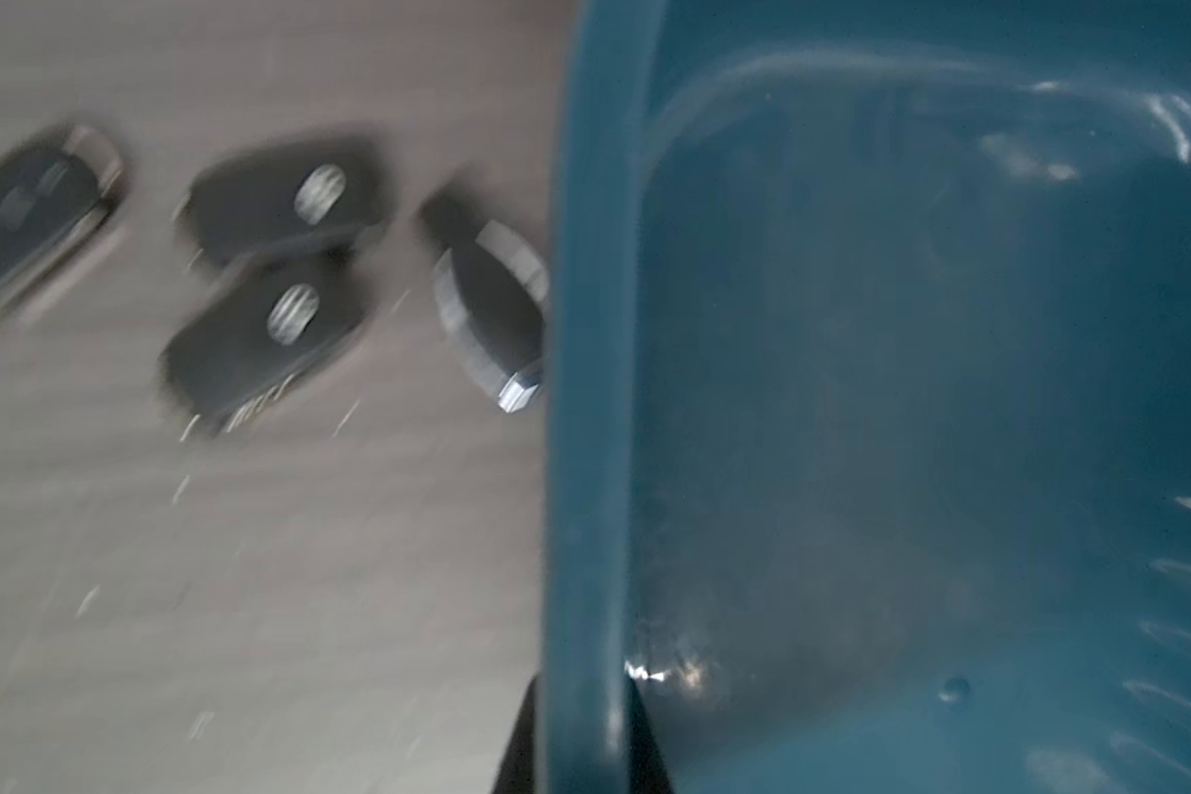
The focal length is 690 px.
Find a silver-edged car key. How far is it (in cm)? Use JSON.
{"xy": [489, 301], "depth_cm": 24.4}
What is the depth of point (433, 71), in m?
0.259
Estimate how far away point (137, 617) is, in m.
0.229
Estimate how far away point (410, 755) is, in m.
0.226
